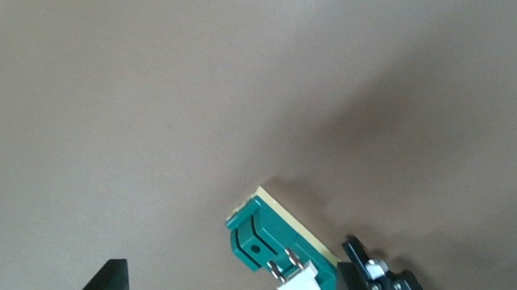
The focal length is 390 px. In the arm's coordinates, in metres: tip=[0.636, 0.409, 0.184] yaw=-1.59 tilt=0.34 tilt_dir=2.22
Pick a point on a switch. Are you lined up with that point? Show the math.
Switch: at (272, 245)
Where the gripper would land: (304, 135)
Error right in the image ≈ -0.017 m
Error up in the image ≈ -0.085 m
Image right, in the arm's axes = (cos(yaw), sin(yaw)) = (cos(-1.59), sin(-1.59)) = (-0.019, -1.000)
Image up, in the arm's axes = (-sin(yaw), cos(yaw)) = (1.000, -0.019)
Move = error right × image right + error up × image up = -0.017 × (-0.019, -1.000) + (-0.085) × (1.000, -0.019) = (-0.085, 0.019) m
Goal = tip + move = (0.636, 0.409) + (-0.085, 0.019) = (0.551, 0.428) m
Distance to move = √((-0.085)² + 0.019²) = 0.087 m
Lined up (within 0.02 m)? 0.087 ≥ 0.02, so no
